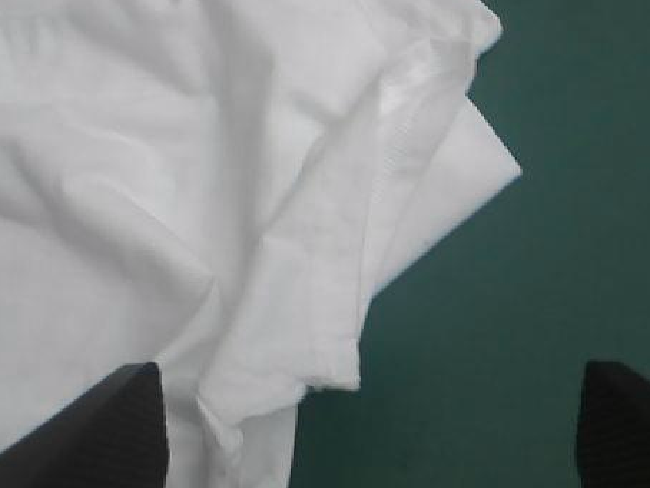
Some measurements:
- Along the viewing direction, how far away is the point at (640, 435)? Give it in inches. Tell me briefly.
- From where the picture was taken, the point at (640, 435) is about 3.8 inches away.
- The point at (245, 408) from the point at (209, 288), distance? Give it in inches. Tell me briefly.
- The Euclidean distance from the point at (245, 408) to the point at (209, 288) measures 2.3 inches.
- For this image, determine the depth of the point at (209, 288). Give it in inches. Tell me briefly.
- In camera coordinates, the point at (209, 288) has a depth of 13.1 inches.
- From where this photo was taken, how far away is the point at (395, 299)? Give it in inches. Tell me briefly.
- Looking through the camera, the point at (395, 299) is about 13.2 inches away.
